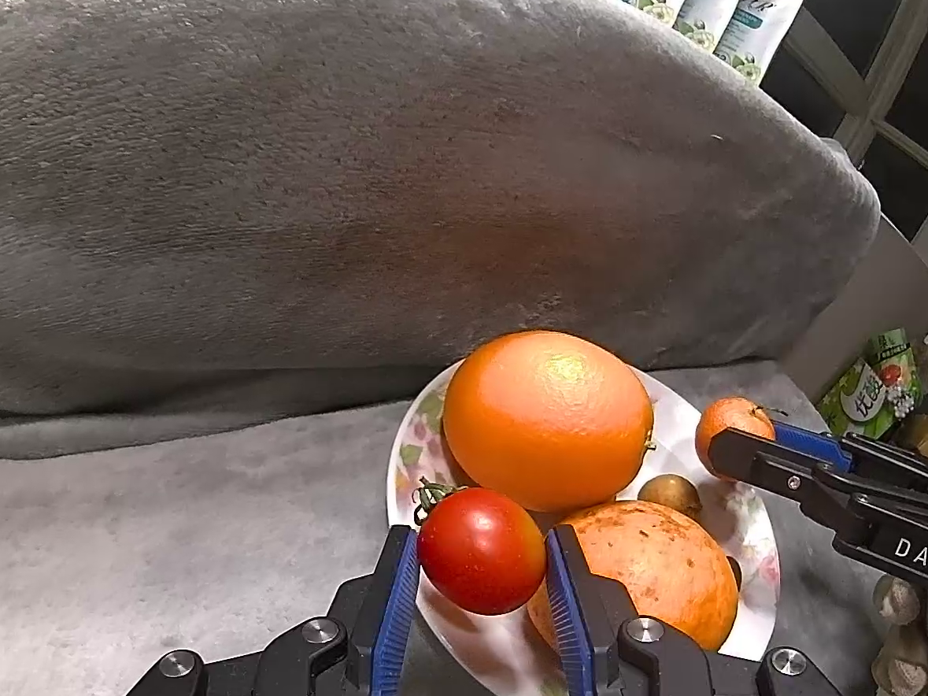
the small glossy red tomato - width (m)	0.033
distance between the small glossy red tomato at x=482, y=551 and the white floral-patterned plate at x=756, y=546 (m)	0.161
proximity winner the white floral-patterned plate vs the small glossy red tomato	small glossy red tomato
